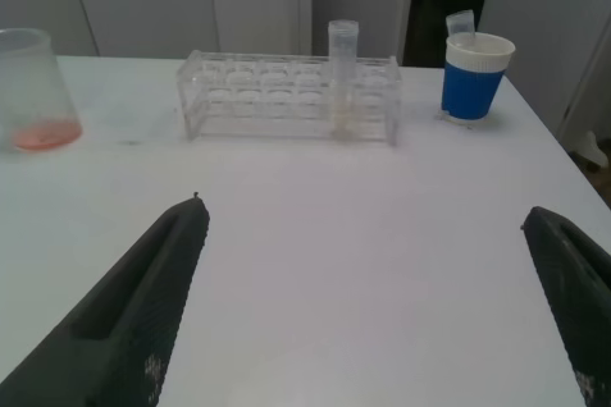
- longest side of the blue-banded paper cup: 0.104 m.
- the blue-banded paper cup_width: 0.062 m.
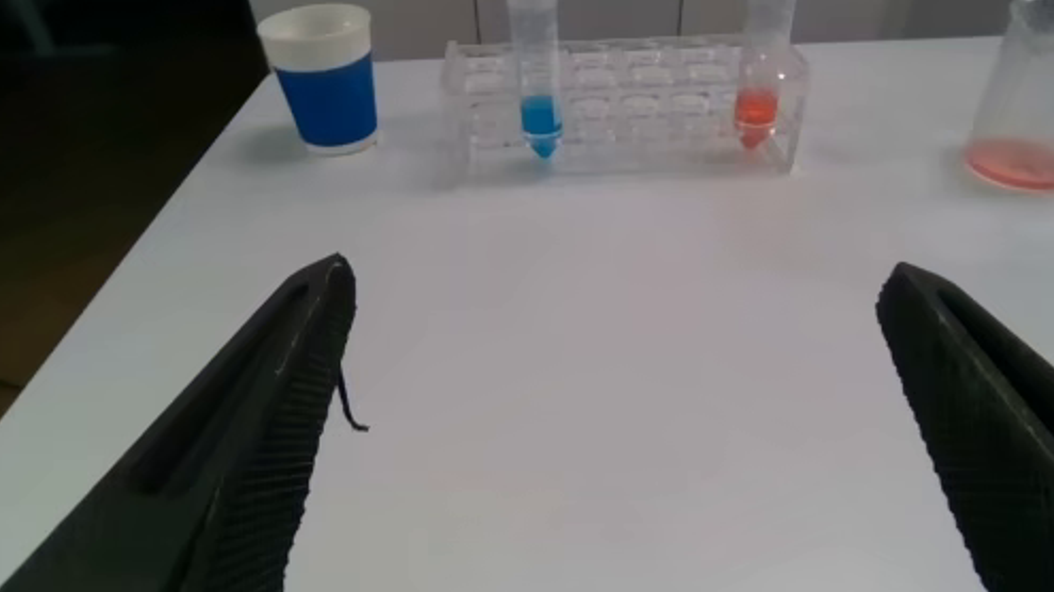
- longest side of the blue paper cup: 0.109 m.
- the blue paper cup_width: 0.063 m.
